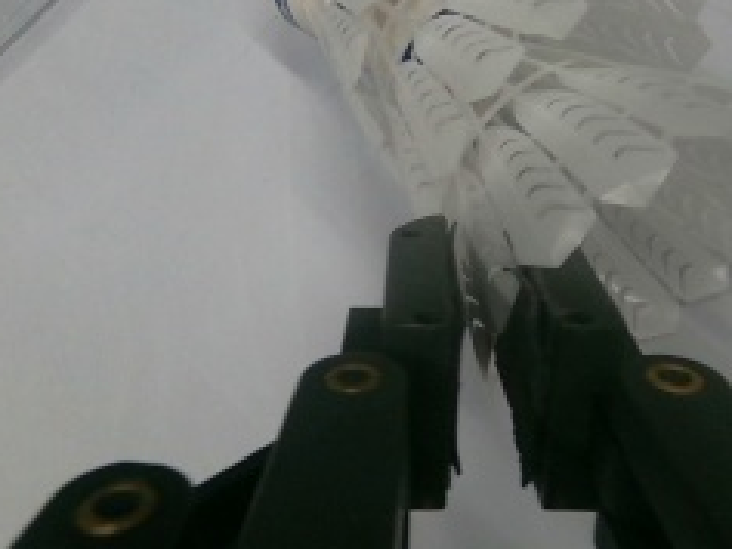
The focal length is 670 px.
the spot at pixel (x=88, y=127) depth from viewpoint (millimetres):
188
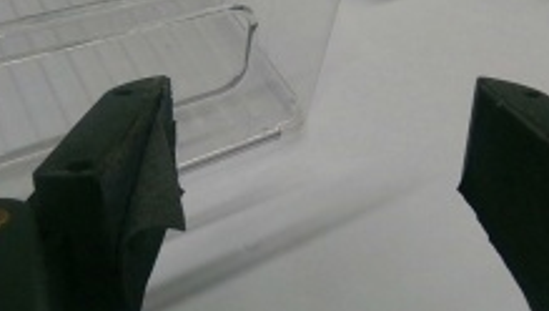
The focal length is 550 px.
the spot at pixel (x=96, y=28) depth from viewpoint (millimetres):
124
